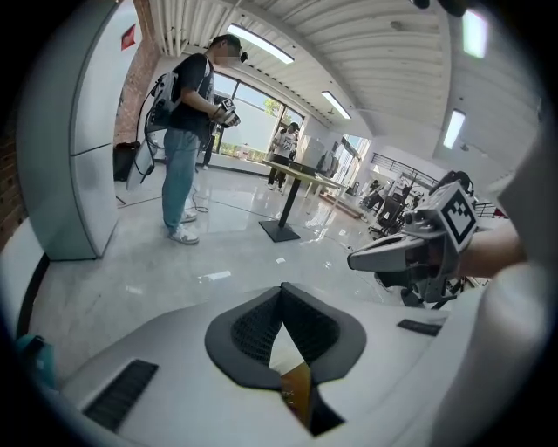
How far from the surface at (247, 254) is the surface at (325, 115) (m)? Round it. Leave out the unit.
5.19
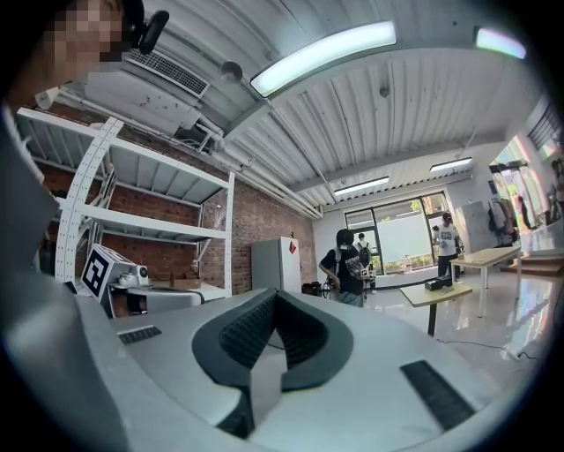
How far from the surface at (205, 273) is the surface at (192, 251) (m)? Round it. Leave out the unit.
0.29
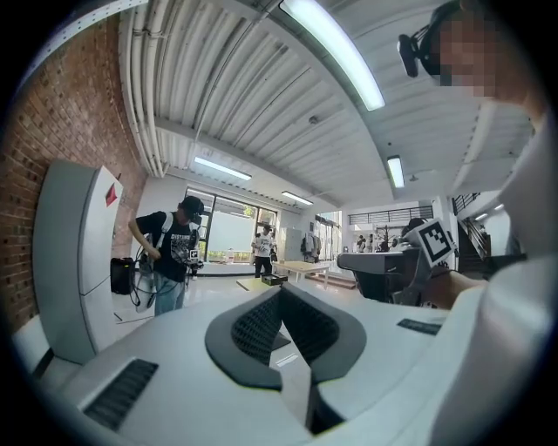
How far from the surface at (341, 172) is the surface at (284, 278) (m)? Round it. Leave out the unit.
2.43
